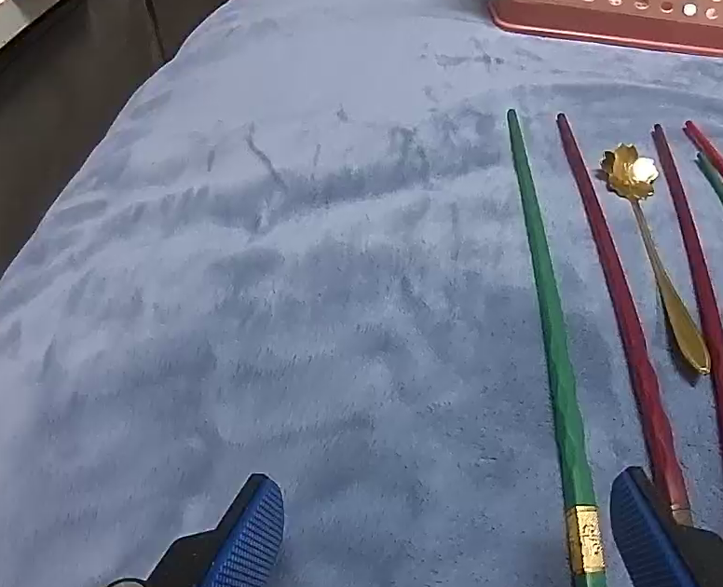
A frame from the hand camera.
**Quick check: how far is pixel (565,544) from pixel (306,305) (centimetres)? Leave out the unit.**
11.5

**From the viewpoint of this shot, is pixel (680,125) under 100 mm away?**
no

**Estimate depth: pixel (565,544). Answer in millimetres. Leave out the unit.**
141

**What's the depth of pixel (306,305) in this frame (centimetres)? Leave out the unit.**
19.8

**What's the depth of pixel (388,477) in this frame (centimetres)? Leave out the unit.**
15.8

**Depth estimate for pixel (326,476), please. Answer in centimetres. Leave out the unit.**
15.9

